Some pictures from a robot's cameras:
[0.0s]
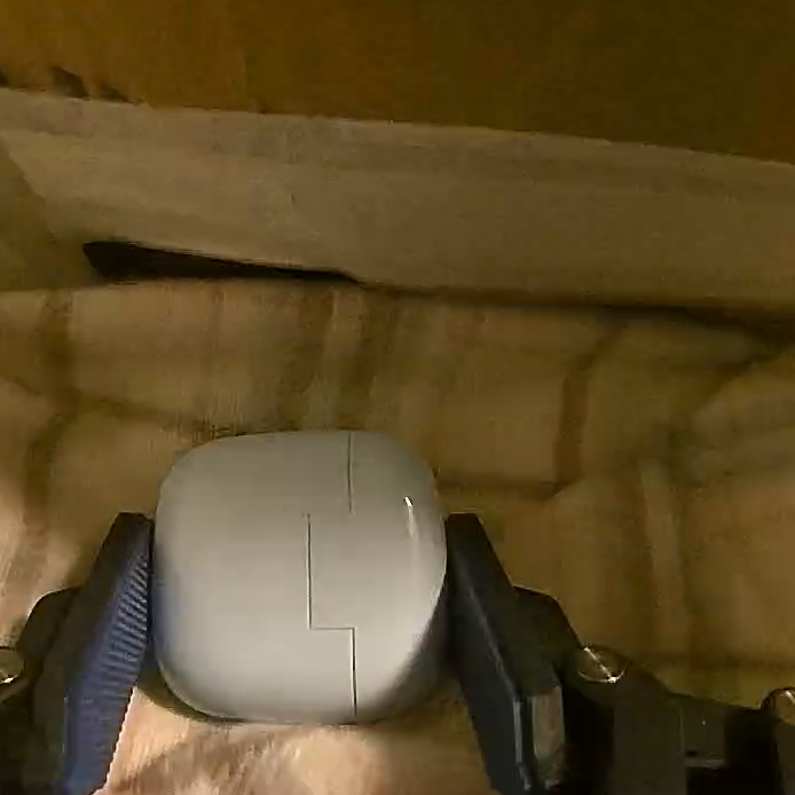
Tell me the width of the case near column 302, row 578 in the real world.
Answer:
0.045 m
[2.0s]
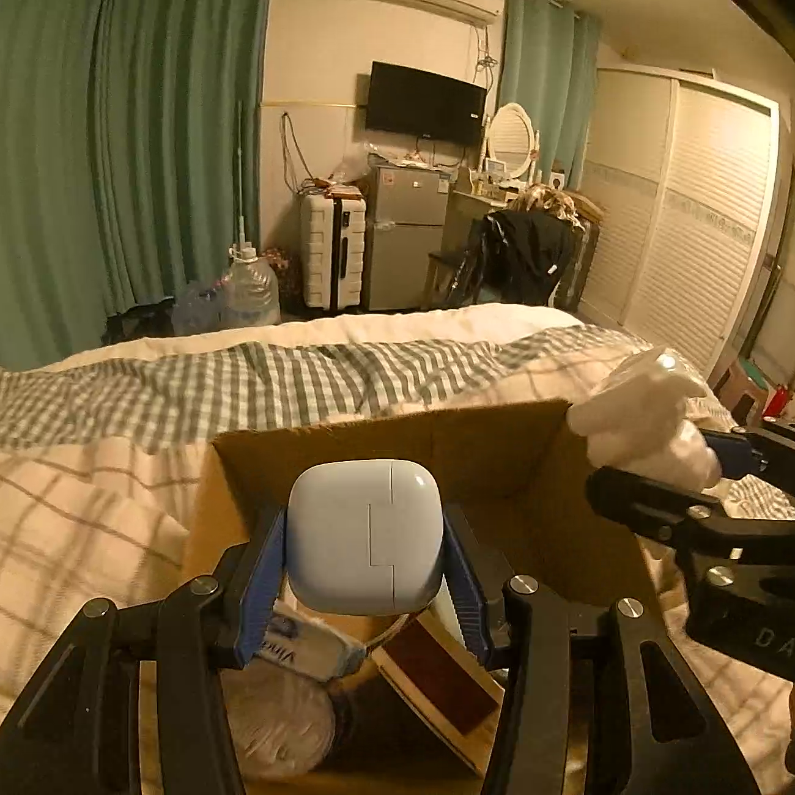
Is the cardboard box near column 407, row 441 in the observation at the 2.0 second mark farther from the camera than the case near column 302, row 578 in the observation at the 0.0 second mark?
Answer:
yes
